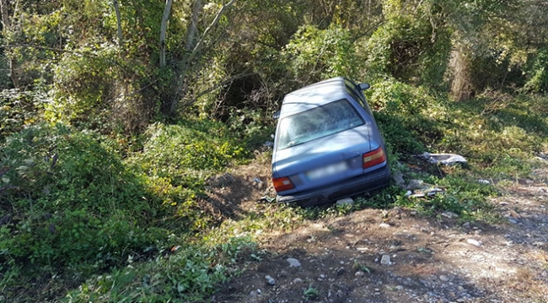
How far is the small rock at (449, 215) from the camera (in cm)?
461.5
